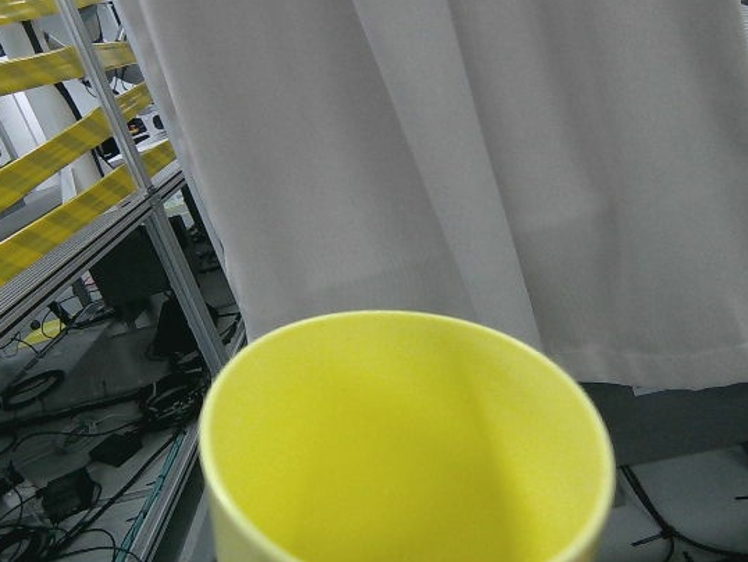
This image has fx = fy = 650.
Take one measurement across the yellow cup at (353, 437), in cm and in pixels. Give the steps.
Real size: about 6.9 cm
Endpoints: (200, 437), (608, 437)
Size in the image = 608 - 200 = 408 px
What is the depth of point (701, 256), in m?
0.757
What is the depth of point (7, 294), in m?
1.371
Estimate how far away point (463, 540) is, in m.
0.148
